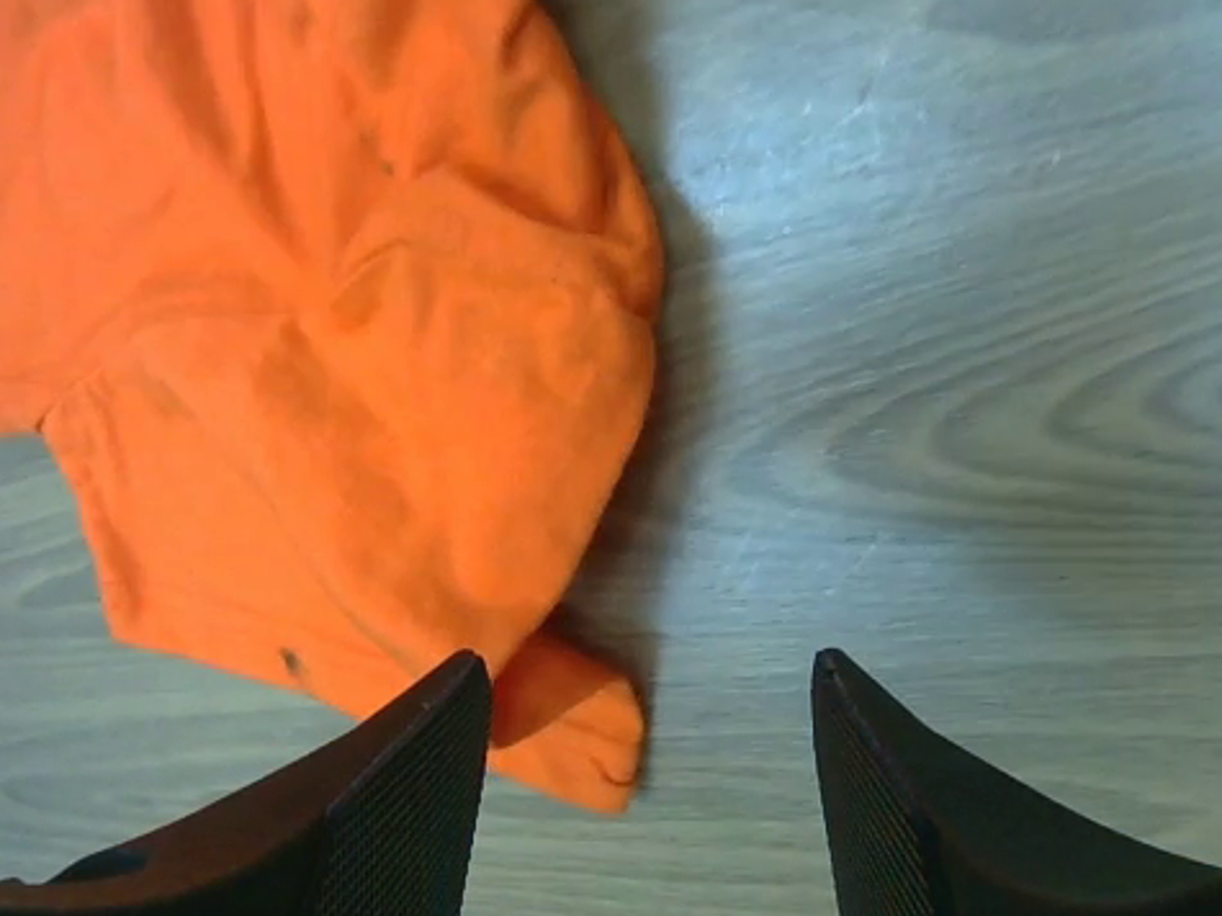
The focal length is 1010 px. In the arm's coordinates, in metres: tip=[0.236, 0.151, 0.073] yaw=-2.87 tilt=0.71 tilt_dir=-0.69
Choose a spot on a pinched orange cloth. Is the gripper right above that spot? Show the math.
Pinched orange cloth: pixel (248, 207)
Where the gripper would land: (787, 558)
Error right in the image ~ -0.128 m
Error up in the image ~ 0.068 m
Image right, in the arm's axes = (cos(yaw), sin(yaw)) = (cos(-2.87), sin(-2.87)) = (-0.963, -0.268)
Image up, in the arm's axes = (-sin(yaw), cos(yaw)) = (0.268, -0.963)
Move = error right * image right + error up * image up = -0.128 * (-0.963, -0.268) + 0.068 * (0.268, -0.963) = (0.141, -0.031) m
Goal = tip + move = (0.236, 0.151) + (0.141, -0.031) = (0.377, 0.120) m
Distance to move = sqrt(0.141**2 + (-0.031)**2) = 0.144 m
Lined up (within 0.02 m)? 0.144 >= 0.02, so no
